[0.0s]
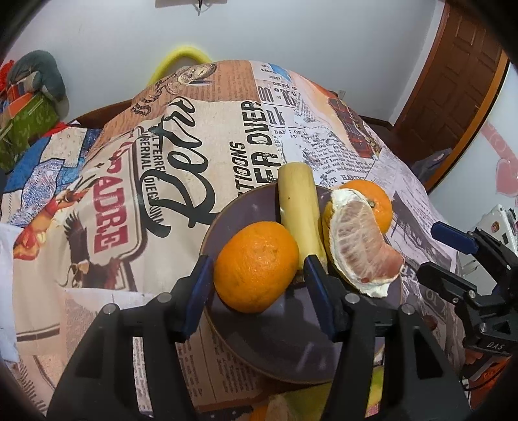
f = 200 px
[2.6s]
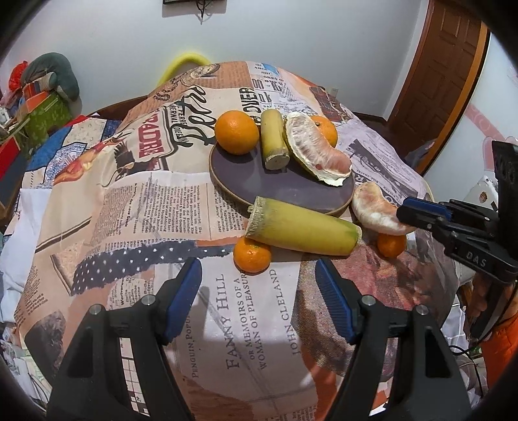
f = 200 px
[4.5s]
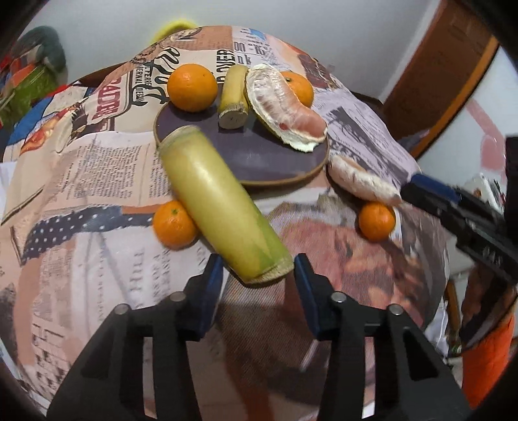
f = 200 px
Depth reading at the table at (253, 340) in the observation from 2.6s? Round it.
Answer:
approximately 13 centimetres
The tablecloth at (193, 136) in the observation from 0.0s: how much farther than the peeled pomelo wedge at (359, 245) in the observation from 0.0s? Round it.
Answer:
approximately 14 centimetres
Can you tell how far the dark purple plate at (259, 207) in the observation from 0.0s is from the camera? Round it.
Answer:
approximately 19 centimetres
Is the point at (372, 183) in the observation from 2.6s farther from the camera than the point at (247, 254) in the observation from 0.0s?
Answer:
yes
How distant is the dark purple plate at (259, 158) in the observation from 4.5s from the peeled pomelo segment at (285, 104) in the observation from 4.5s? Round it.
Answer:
approximately 7 centimetres
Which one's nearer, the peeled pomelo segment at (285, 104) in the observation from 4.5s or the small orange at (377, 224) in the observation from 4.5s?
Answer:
the small orange
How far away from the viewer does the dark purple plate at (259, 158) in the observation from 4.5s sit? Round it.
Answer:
approximately 19 centimetres
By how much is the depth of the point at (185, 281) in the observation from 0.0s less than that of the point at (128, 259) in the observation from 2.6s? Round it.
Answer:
6 centimetres
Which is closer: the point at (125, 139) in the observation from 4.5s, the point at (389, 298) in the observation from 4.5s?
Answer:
the point at (389, 298) in the observation from 4.5s
